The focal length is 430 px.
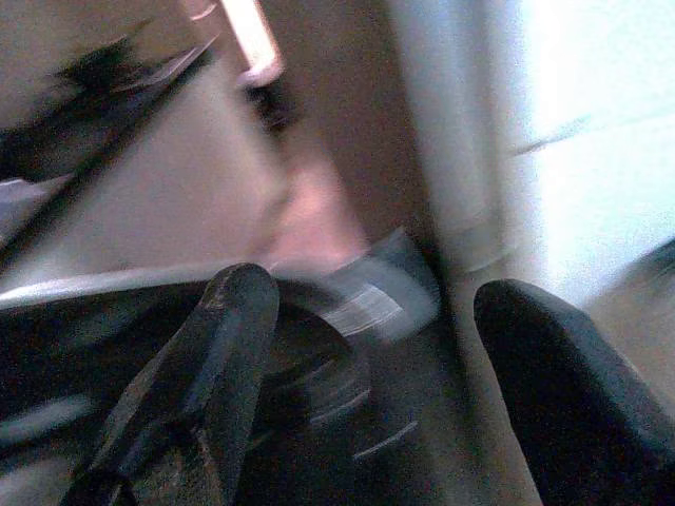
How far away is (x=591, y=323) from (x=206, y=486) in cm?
6.7

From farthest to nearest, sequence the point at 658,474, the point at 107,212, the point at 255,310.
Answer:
the point at 107,212 > the point at 255,310 > the point at 658,474

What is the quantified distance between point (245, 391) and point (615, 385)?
0.059 metres

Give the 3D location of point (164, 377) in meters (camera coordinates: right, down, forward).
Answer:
(-0.026, 0.018, 0.064)

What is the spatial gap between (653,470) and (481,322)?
2.01 inches

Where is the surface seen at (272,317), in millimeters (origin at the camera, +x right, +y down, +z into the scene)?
(-16, 15, 102)

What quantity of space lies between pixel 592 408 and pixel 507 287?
0.034 m

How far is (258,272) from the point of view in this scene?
0.330 ft

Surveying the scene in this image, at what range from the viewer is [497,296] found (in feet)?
0.314

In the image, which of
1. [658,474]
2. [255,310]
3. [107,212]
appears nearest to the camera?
[658,474]

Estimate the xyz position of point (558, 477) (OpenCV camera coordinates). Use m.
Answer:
(0.035, 0.035, 0.068)

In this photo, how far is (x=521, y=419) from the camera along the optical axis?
80 millimetres

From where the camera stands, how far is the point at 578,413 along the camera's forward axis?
64mm

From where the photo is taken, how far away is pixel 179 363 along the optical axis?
0.215 ft

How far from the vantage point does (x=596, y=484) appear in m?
0.060

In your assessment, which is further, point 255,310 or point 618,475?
point 255,310

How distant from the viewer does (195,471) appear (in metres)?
0.061

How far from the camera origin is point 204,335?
0.070m

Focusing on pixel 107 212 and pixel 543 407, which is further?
pixel 107 212

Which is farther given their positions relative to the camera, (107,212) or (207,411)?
(107,212)

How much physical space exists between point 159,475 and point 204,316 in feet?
0.086

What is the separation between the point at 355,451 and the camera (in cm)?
20.6
